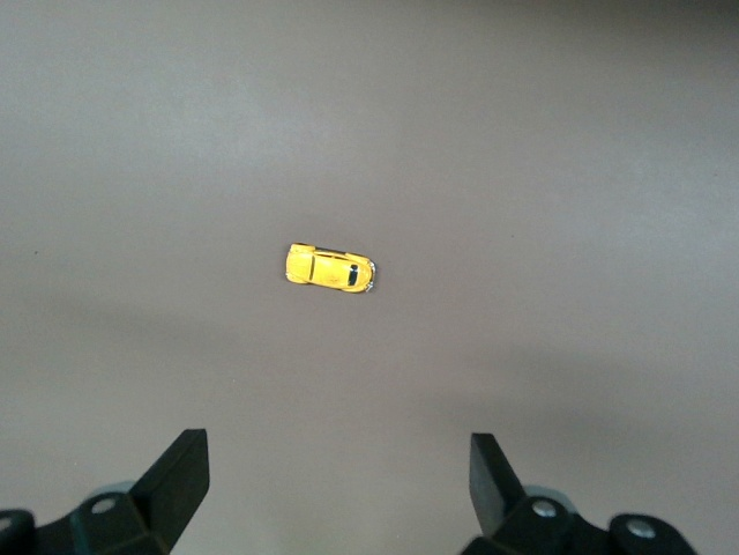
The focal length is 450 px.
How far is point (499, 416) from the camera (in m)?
0.58
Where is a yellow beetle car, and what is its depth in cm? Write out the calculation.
Position in the image: (348, 272)
Edges: (286, 261), (374, 276)
Apparent size = √((374 - 286)² + (276 - 261)²) = 89 px
True size ≈ 10.8 cm
Distance from the camera = focal length × true size / apparent size = 450 × 10.8 / 89 = 54.6 cm
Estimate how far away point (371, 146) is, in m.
0.55
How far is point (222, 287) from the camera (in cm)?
58.0
